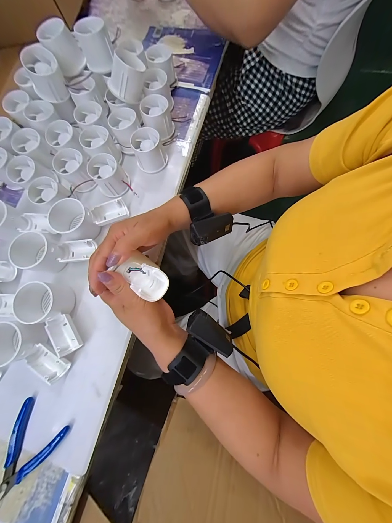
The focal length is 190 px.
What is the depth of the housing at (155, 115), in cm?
36.9
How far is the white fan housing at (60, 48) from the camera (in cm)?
34.6
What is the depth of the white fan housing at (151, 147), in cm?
35.5
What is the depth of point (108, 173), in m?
0.33
